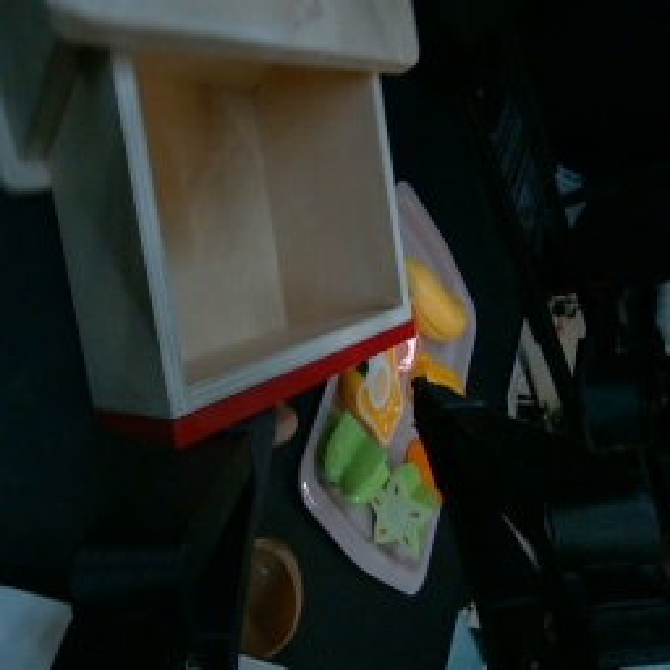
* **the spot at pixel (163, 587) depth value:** 69 mm
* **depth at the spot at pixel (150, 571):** 69 mm
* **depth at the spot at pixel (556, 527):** 71 mm
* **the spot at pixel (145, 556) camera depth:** 70 mm
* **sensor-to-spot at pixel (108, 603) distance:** 68 mm
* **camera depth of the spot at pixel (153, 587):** 69 mm
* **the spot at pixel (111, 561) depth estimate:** 69 mm
